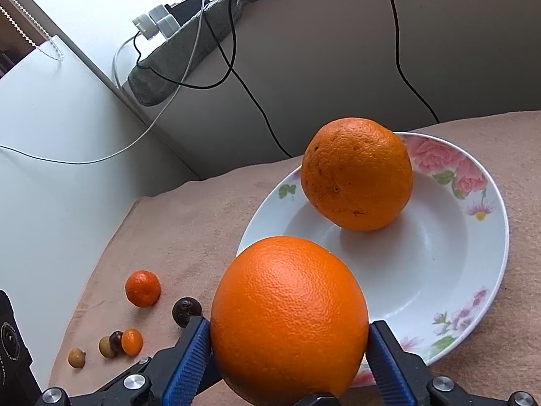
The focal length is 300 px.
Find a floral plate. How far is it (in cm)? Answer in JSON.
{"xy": [467, 251], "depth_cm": 13.8}
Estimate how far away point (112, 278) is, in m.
0.404
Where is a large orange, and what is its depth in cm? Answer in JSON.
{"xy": [289, 319], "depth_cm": 9.1}
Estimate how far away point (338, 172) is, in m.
0.163
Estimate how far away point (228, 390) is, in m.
0.192
